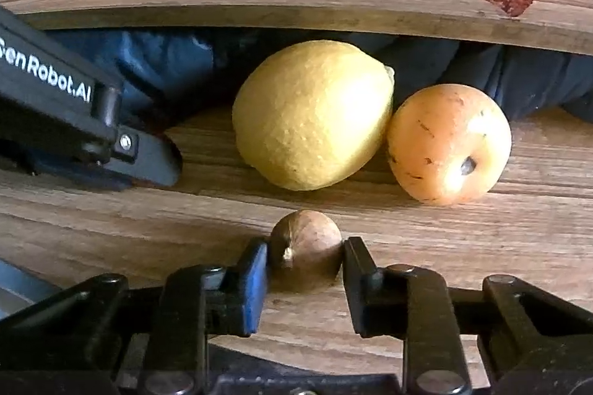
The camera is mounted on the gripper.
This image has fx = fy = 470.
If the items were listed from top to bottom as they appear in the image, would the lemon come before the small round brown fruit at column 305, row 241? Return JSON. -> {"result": "yes"}
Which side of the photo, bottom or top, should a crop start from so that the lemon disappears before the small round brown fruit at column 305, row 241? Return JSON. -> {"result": "top"}
